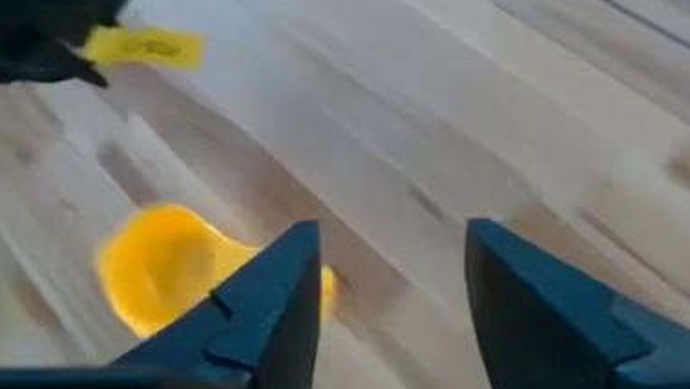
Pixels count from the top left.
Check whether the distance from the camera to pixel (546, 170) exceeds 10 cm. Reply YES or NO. YES
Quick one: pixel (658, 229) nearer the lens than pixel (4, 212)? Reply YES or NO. YES
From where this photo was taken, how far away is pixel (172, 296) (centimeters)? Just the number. 37.7
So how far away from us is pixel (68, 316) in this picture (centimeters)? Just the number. 39.9
